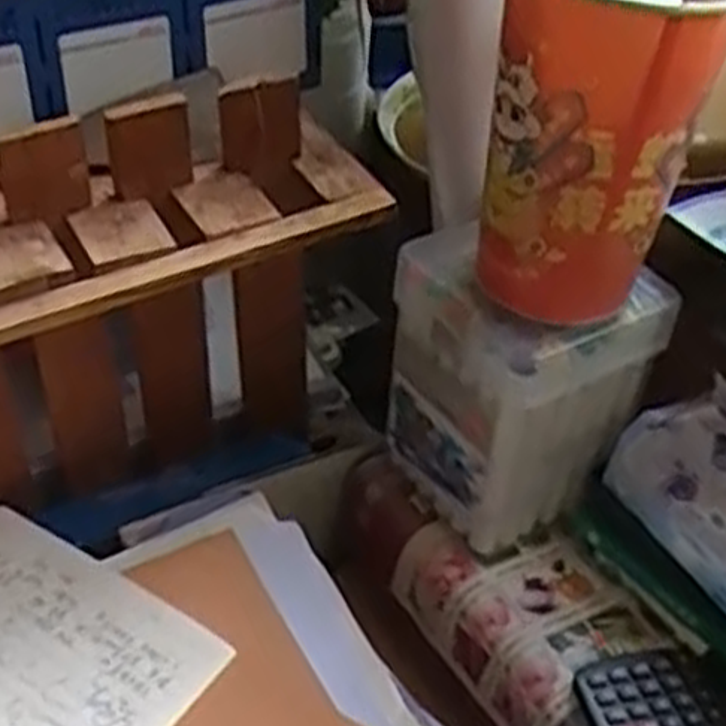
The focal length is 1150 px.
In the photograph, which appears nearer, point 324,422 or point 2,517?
point 2,517

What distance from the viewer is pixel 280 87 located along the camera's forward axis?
0.602 meters

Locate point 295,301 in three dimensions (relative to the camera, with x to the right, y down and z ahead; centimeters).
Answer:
(-4.2, -3.8, 70.7)

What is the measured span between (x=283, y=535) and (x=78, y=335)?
16.7 centimetres

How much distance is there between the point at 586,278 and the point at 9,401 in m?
0.332

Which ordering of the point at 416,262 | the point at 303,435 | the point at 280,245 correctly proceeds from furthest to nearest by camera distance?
the point at 303,435 > the point at 416,262 > the point at 280,245

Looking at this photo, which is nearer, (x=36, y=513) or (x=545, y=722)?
(x=545, y=722)

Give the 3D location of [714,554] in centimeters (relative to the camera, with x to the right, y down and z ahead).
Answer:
(18.5, 10.1, 61.2)

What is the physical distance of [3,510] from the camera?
2.199 ft

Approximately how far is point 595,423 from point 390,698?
0.193 metres

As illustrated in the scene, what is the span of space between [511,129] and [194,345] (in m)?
0.257

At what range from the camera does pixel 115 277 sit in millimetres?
554

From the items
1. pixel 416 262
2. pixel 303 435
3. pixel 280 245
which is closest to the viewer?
pixel 280 245

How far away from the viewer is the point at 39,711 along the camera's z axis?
564mm

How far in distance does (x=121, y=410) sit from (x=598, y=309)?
298 millimetres

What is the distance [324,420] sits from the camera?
0.814 m

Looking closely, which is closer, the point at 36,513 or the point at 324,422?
the point at 36,513

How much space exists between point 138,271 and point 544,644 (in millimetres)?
299

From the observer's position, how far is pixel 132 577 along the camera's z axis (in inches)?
24.86

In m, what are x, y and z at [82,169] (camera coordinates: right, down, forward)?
(-0.143, -0.099, 0.585)

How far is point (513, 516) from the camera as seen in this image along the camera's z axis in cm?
67.6

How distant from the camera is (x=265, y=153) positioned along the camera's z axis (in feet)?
2.025

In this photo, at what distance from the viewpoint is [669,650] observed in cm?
62.8
